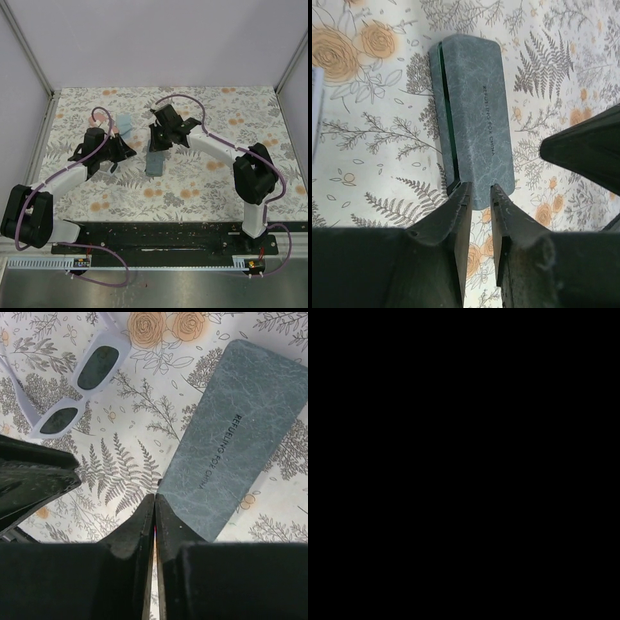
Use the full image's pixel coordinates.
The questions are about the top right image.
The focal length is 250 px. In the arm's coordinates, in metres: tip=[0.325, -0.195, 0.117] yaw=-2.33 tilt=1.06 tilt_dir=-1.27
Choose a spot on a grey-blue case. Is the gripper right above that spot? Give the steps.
Grey-blue case: pixel (473, 115)
Spot straight below the gripper: (404, 176)
Offset right in the image: about 0.045 m
Offset up in the image: about 0.055 m
Image right, in the arm's axes = (cos(yaw), sin(yaw)) = (cos(-2.33), sin(-2.33)) = (-0.688, -0.725)
Image up, in the arm's axes = (-sin(yaw), cos(yaw)) = (0.725, -0.688)
Move = offset right * image right + offset up * image up = 0.045 * (-0.688, -0.725) + 0.055 * (0.725, -0.688) = (0.009, -0.070) m
Target = tip + move = (0.325, -0.195) + (0.009, -0.070) = (0.334, -0.265) m
Length of the move = sqrt(0.009^2 + (-0.070)^2) = 0.071 m
Lined up (within 0.02 m)? 0.071 >= 0.02, so no
